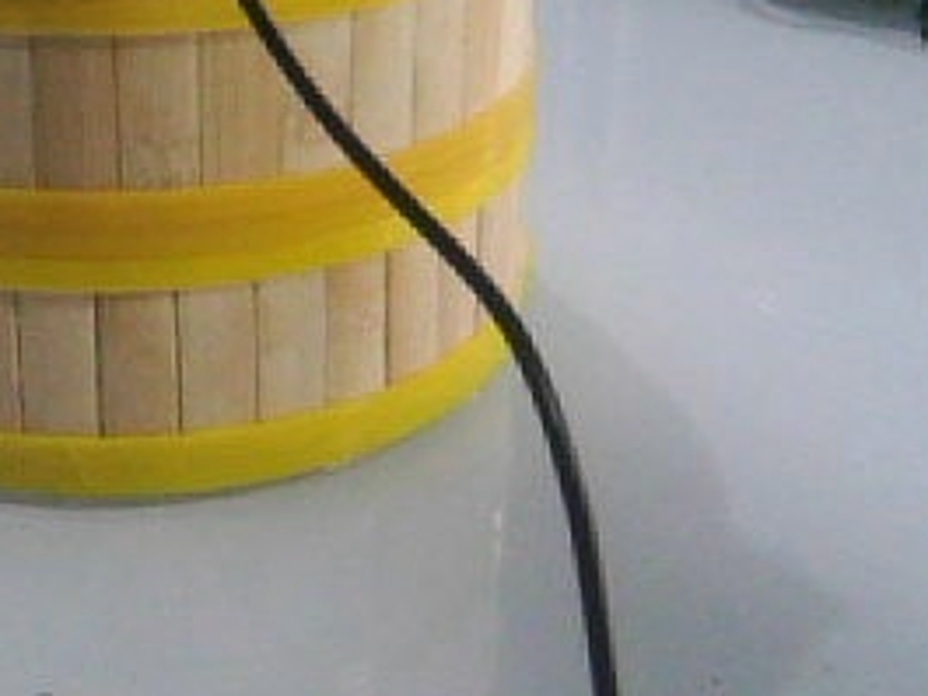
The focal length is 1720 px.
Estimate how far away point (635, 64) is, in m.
0.67
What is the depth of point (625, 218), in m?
0.55
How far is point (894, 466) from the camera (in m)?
0.42
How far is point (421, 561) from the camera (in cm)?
38.5
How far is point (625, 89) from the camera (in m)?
0.65
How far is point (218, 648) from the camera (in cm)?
36.0
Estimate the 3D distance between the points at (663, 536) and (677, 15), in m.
0.38
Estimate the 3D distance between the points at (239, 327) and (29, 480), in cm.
6.2
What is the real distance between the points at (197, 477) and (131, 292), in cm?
4.9
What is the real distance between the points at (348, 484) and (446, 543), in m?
0.03
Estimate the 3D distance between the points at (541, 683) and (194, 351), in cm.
10.4
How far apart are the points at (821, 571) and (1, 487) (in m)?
0.19
